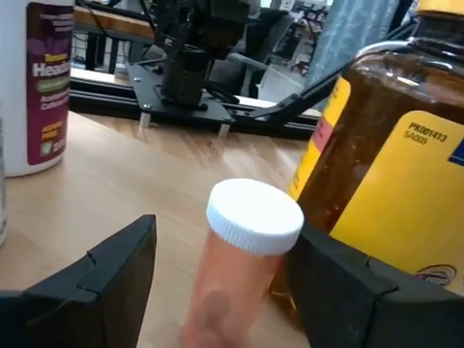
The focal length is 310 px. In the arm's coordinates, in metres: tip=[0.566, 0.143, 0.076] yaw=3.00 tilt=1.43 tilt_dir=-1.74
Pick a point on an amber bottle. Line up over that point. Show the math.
Amber bottle: pixel (411, 165)
Going straight down, the gripper lands at: (197, 310)
Error right in the picture ~ 0.047 m
Error up in the picture ~ -0.004 m
Picture right, in the arm's axes = (cos(yaw), sin(yaw)) = (cos(3.00), sin(3.00)) = (-0.990, 0.141)
Picture up, in the arm's axes = (-sin(yaw), cos(yaw)) = (-0.141, -0.990)
Move = error right * picture right + error up * picture up = 0.047 * (-0.990, 0.141) + (-0.004) * (-0.141, -0.990) = (-0.046, 0.011) m
New position = tip + move = (0.566, 0.143) + (-0.046, 0.011) = (0.520, 0.154) m
Length of the move = sqrt((-0.046)**2 + 0.011**2) = 0.047 m
Lined up before the move (within 0.02 m)? 0.047 >= 0.02, so no
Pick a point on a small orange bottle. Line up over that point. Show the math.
Small orange bottle: pixel (243, 253)
Going straight down, the gripper lands at: (197, 310)
Error right in the picture ~ 0.000 m
Error up in the picture ~ -0.024 m, after correcting for the viewing angle (in raw pixels, the point is above the landing spot)
Picture right, in the arm's axes = (cos(yaw), sin(yaw)) = (cos(3.00), sin(3.00)) = (-0.990, 0.141)
Picture up, in the arm's axes = (-sin(yaw), cos(yaw)) = (-0.141, -0.990)
Move = error right * picture right + error up * picture up = 0.000 * (-0.990, 0.141) + (-0.024) * (-0.141, -0.990) = (0.003, 0.024) m
New position = tip + move = (0.566, 0.143) + (0.003, 0.024) = (0.569, 0.167) m
Length of the move = sqrt(0.003**2 + 0.024**2) = 0.024 m
Lined up before the move (within 0.02 m)? 0.024 >= 0.02, so no
